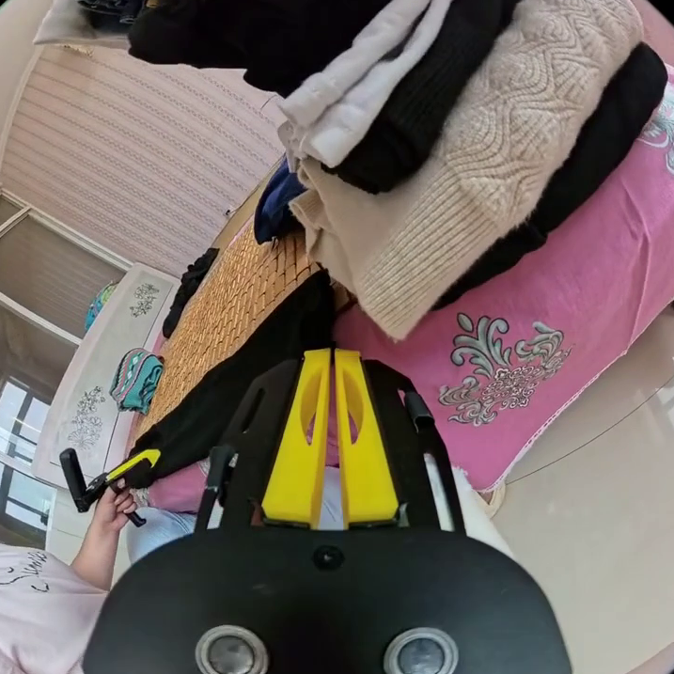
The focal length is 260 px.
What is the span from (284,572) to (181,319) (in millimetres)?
1527

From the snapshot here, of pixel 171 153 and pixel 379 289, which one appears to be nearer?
pixel 379 289

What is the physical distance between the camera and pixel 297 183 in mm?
381

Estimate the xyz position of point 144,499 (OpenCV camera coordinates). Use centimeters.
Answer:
(-62.8, 52.2, 61.9)

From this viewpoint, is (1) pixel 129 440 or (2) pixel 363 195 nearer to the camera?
(2) pixel 363 195

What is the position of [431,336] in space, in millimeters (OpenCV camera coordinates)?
(77, -1, 210)

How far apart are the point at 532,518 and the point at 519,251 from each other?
26.46 inches

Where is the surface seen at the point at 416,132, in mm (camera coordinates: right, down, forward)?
(33, -83, 87)

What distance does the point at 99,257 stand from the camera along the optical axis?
1892mm

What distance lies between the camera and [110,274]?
6.521ft

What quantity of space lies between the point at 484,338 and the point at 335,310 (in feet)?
0.504

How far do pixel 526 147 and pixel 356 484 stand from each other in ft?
0.448

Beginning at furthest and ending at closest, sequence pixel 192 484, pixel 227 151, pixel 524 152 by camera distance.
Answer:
pixel 227 151, pixel 192 484, pixel 524 152

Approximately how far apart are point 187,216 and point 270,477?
2.610 m

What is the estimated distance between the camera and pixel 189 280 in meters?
1.427

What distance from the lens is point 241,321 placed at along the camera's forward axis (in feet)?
1.609

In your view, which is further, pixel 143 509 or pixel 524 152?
pixel 143 509

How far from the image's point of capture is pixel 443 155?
0.320ft

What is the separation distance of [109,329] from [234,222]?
49.88 inches

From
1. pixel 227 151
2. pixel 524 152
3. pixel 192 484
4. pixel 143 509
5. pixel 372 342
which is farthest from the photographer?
pixel 227 151

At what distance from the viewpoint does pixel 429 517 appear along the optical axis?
0.173 ft

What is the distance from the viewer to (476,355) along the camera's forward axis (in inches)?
7.80

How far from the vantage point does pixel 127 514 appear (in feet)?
1.290
